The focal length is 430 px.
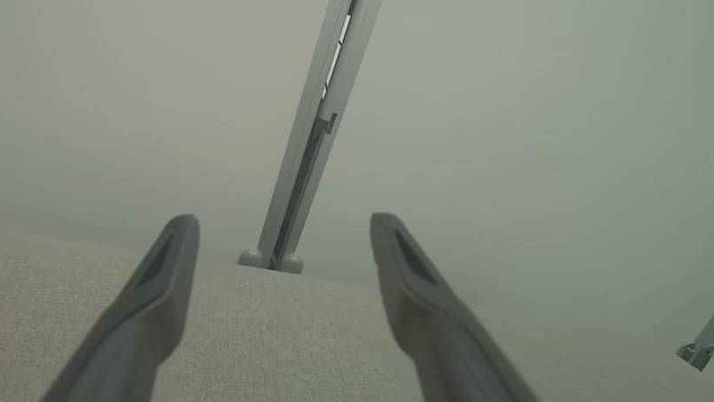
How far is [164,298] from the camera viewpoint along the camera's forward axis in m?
0.075

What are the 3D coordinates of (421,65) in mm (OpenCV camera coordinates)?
(98, -209, 684)

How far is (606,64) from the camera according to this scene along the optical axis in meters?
0.758

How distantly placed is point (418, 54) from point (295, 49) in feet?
0.621

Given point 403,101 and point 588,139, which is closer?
point 403,101

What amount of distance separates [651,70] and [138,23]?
816mm

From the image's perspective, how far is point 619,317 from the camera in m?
1.002

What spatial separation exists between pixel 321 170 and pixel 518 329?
0.363 m

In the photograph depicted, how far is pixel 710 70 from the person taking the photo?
2.660 feet

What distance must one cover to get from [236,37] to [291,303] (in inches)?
15.35

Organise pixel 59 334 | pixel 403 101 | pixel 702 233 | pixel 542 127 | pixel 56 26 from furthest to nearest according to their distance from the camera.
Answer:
1. pixel 702 233
2. pixel 542 127
3. pixel 403 101
4. pixel 56 26
5. pixel 59 334

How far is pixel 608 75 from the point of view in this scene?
2.516 feet

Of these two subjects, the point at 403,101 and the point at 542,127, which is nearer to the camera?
the point at 403,101

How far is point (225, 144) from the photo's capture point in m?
0.639

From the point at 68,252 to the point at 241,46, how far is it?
369 mm

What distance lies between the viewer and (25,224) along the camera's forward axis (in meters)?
0.594

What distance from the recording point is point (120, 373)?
2.43 inches

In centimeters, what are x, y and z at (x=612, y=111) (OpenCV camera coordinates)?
(43.1, -15.4, 79.6)

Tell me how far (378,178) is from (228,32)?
0.331 meters

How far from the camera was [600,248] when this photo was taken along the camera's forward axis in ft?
2.994

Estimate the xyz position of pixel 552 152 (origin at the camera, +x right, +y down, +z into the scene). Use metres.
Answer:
(0.335, -0.085, 0.800)

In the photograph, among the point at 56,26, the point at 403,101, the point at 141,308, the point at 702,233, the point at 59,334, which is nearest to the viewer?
the point at 141,308

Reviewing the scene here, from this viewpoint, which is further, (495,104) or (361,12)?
(495,104)
